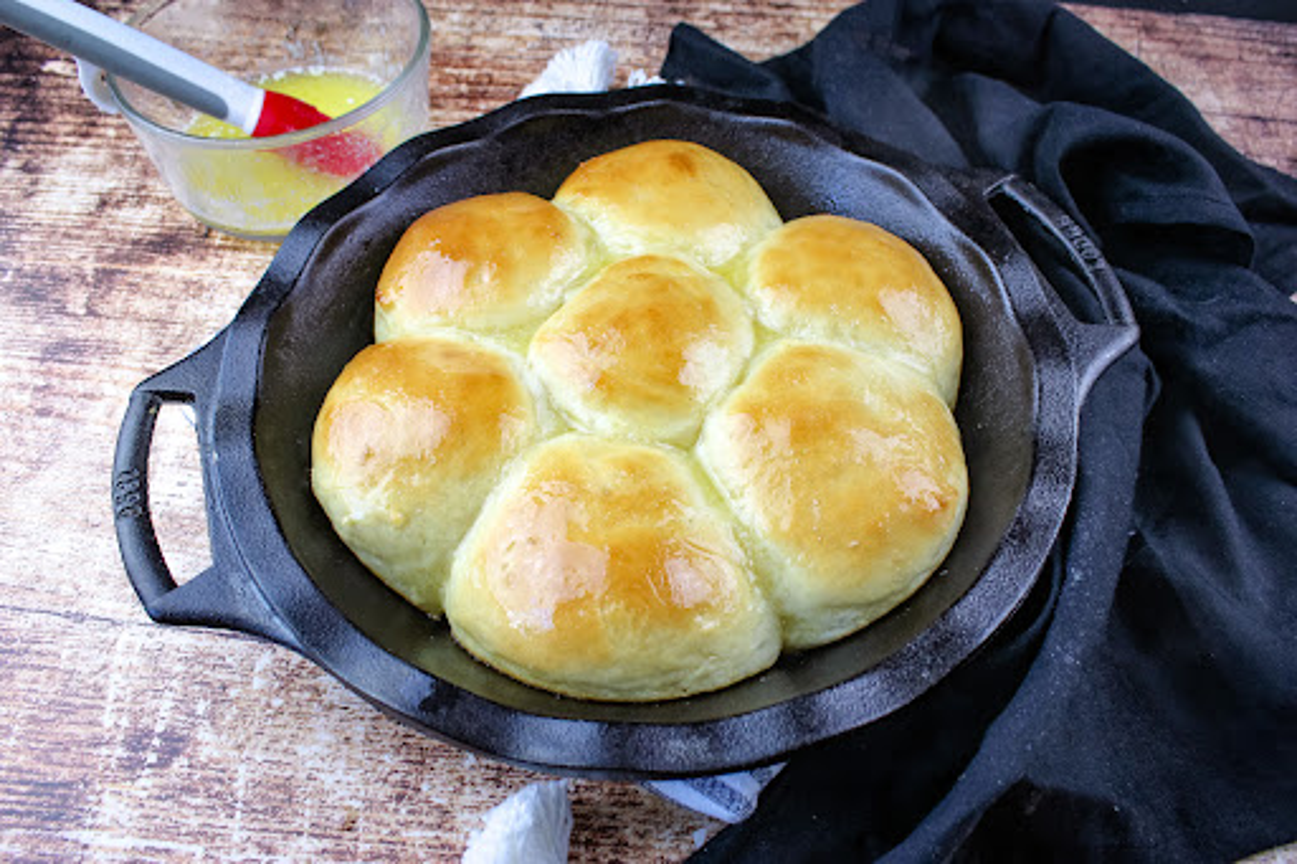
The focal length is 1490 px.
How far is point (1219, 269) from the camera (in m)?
0.592
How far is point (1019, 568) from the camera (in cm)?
44.3
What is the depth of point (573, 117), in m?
0.559
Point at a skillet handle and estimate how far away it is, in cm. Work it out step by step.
Pixel: (138, 528)
Opposite edges: (150, 378), (206, 624)
Size in pixels = √((206 - 150)² + (624 - 378)²) = 252 px
Physical size ≈ 7.6 cm
Depth = focal length × physical size / size in pixels = 1490 × 7.6 / 252 = 44.9 cm
